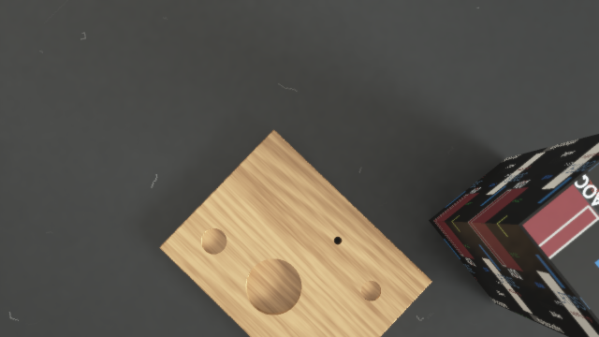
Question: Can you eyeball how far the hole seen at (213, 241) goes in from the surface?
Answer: Around 4 mm

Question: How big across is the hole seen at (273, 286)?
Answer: Around 30 mm

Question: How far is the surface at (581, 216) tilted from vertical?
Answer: Around 90°

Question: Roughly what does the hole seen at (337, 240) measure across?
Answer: Around 4 mm

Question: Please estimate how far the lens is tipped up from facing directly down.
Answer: Around 4°

